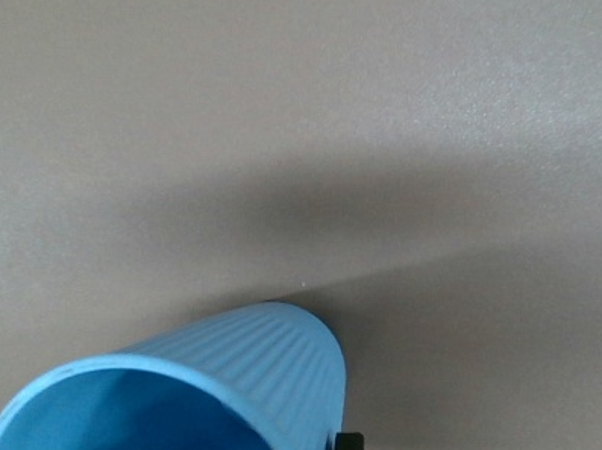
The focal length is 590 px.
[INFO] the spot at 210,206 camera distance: 232 mm
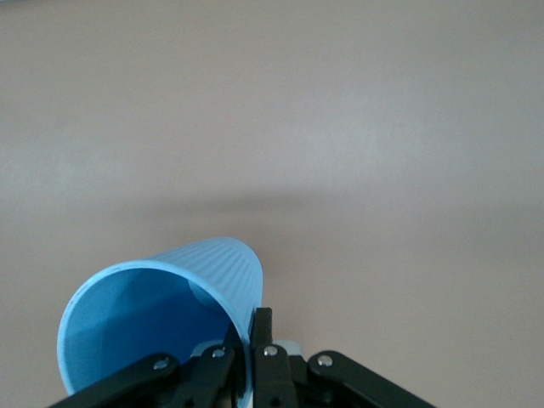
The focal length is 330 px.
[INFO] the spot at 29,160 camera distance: 530 mm
